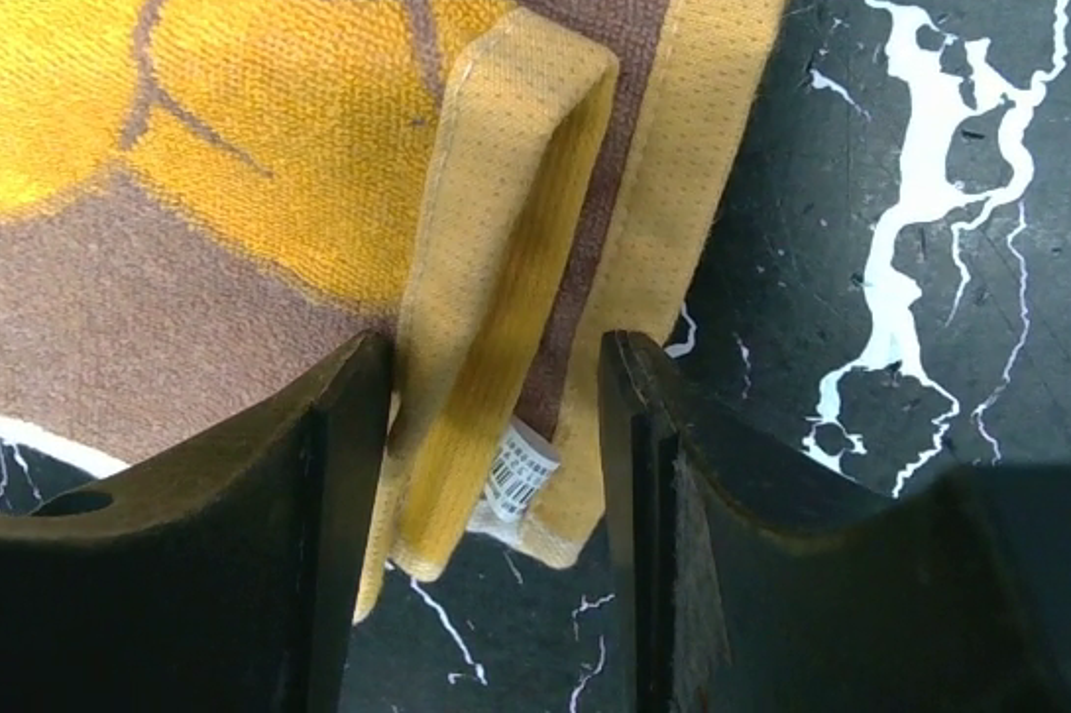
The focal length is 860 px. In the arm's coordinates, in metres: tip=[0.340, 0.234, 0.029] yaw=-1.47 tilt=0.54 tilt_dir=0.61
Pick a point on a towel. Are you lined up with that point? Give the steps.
Towel: at (211, 79)
Where the gripper would land: (492, 348)
Gap right in the picture ≈ -0.045 m
Gap up in the picture ≈ 0.046 m
Picture right, in the arm's axes = (cos(yaw), sin(yaw)) = (cos(-1.47), sin(-1.47)) = (0.101, -0.995)
Picture up, in the arm's axes = (-sin(yaw), cos(yaw)) = (0.995, 0.101)
Move = gap right * picture right + gap up * picture up = -0.045 * (0.101, -0.995) + 0.046 * (0.995, 0.101) = (0.041, 0.049) m
Goal = tip + move = (0.340, 0.234) + (0.041, 0.049) = (0.381, 0.283) m
Distance to move = sqrt(0.041^2 + 0.049^2) = 0.064 m
Lined up (within 0.02 m)? 0.064 >= 0.02, so no
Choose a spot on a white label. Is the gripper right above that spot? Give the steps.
White label: at (523, 466)
Where the gripper would land: (492, 348)
Gap right in the picture ≈ 0.004 m
Gap up in the picture ≈ -0.026 m
Picture right, in the arm's axes = (cos(yaw), sin(yaw)) = (cos(-1.47), sin(-1.47)) = (0.101, -0.995)
Picture up, in the arm's axes = (-sin(yaw), cos(yaw)) = (0.995, 0.101)
Move = gap right * picture right + gap up * picture up = 0.004 * (0.101, -0.995) + (-0.026) * (0.995, 0.101) = (-0.025, -0.007) m
Goal = tip + move = (0.340, 0.234) + (-0.025, -0.007) = (0.315, 0.227) m
Distance to move = sqrt((-0.025)^2 + (-0.007)^2) = 0.026 m
Lined up (within 0.02 m)? 0.026 >= 0.02, so no
